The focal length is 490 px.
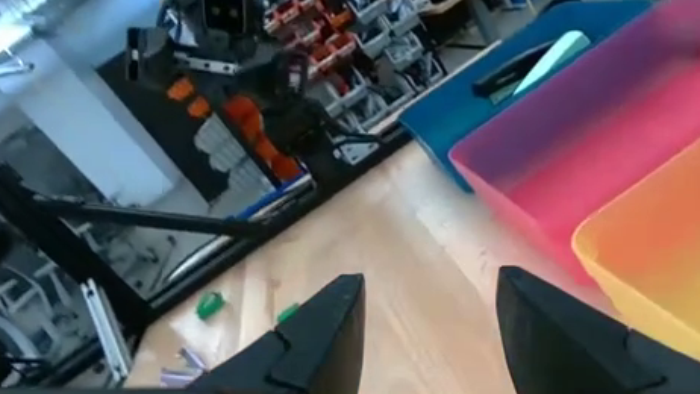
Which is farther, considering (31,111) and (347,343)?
(31,111)

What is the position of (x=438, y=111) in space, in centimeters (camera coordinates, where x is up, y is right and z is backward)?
(11.1, 11.7, -63.3)

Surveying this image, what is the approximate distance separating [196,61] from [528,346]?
1.638ft

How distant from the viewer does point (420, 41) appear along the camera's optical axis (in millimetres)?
2278

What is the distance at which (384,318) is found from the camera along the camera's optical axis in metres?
0.41

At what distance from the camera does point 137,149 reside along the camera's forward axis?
4849 mm

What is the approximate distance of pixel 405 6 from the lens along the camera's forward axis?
7.267ft

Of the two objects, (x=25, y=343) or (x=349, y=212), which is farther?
(x=25, y=343)

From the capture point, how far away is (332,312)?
80 millimetres

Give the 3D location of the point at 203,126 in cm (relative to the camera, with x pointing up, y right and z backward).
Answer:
(39.1, -80.6, -277.9)

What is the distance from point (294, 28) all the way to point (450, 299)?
2.10m

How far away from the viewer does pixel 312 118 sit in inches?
27.09

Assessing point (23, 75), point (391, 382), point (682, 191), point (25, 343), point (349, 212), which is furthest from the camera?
point (23, 75)

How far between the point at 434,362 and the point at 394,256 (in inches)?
6.39

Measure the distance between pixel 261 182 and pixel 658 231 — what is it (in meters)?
2.72

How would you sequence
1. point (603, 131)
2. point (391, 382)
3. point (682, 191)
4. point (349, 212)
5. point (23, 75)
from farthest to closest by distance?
point (23, 75), point (349, 212), point (603, 131), point (391, 382), point (682, 191)

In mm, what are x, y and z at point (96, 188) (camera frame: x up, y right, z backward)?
(78, -2440, -4875)

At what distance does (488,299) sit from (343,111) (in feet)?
6.56

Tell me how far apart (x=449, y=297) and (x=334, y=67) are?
205.7 centimetres

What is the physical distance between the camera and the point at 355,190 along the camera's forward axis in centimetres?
70.0

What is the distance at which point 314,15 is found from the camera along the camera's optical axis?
88.17 inches

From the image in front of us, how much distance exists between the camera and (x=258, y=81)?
51.3cm

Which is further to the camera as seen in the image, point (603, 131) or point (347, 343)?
point (603, 131)
